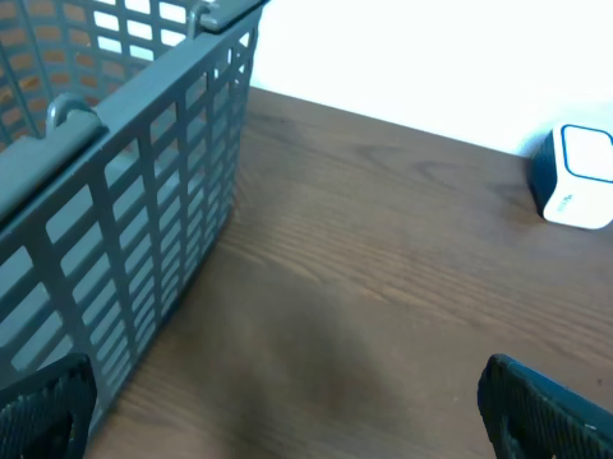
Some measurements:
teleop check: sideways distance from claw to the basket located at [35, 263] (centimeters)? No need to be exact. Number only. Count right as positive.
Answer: -9
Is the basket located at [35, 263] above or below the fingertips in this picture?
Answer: above
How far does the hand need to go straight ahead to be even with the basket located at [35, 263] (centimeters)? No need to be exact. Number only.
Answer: 6
